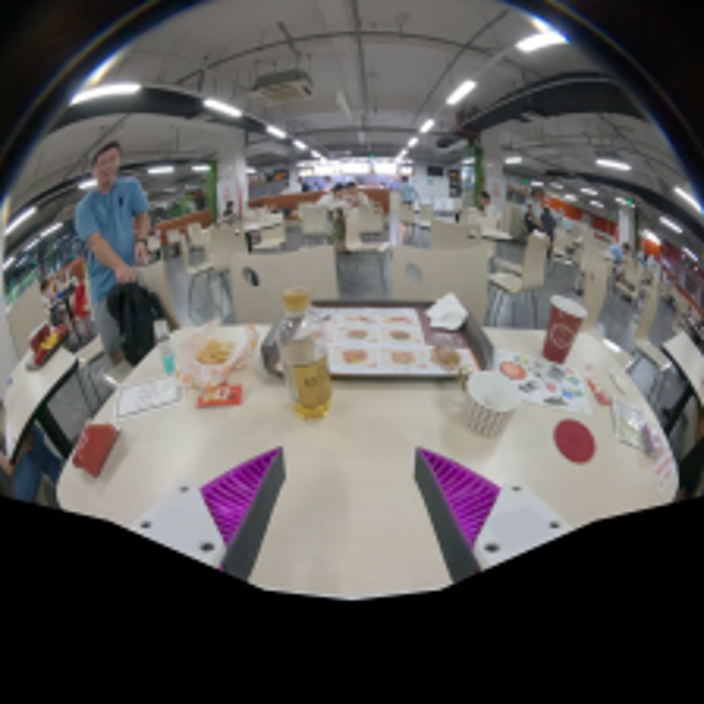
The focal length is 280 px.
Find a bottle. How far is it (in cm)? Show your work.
Position in the image: (303, 344)
Edges: (282, 355), (325, 351)
Size in the image = √((325 − 282)² + (355 − 351)²) = 43 px
Real size ≈ 5.2 cm
Distance from the camera = focal length × real size ÷ size in the image = 280 × 5.2 ÷ 43 = 33.9 cm
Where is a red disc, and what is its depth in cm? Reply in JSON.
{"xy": [576, 441], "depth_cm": 29.2}
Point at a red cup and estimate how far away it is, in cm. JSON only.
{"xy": [567, 315], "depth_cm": 40.1}
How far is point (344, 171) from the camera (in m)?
6.719
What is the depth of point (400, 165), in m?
6.502
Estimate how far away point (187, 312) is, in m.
2.657
